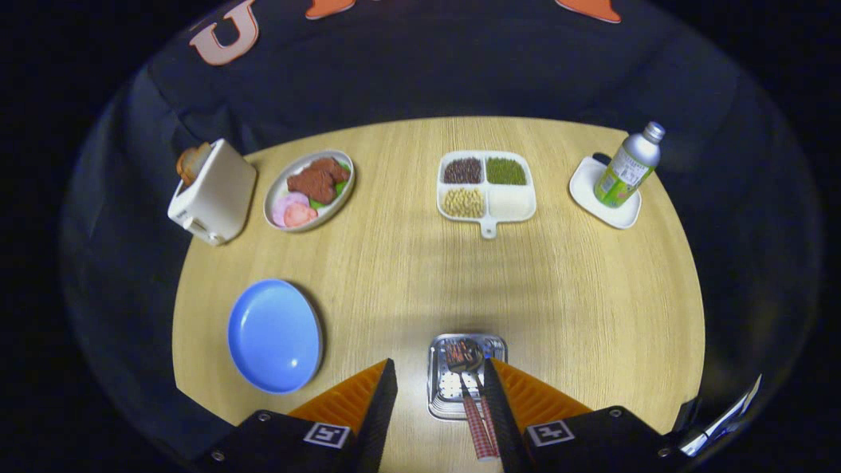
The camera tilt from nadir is 29 degrees.
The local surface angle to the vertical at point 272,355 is 84 degrees.
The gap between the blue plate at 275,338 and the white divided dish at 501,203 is 25.9 centimeters.
